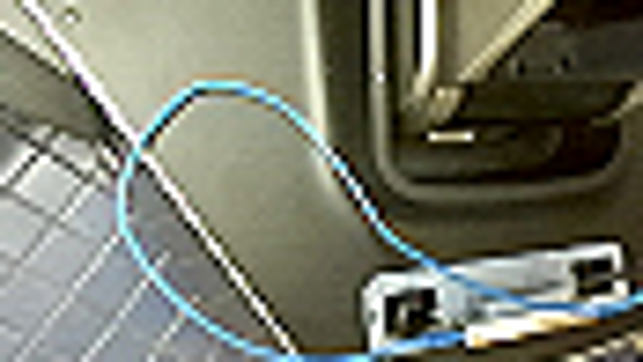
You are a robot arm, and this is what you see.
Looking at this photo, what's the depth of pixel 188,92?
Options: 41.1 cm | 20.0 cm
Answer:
41.1 cm
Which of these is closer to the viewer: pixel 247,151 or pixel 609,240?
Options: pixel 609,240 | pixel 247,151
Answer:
pixel 247,151
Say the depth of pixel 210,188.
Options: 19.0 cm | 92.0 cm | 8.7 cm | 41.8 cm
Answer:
41.8 cm
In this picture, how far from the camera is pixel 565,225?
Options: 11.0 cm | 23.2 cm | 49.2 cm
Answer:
49.2 cm
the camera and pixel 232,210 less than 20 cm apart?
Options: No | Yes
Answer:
No
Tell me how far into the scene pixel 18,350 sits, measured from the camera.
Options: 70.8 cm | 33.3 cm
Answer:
70.8 cm
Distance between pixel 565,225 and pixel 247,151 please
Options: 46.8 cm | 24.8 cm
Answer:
24.8 cm
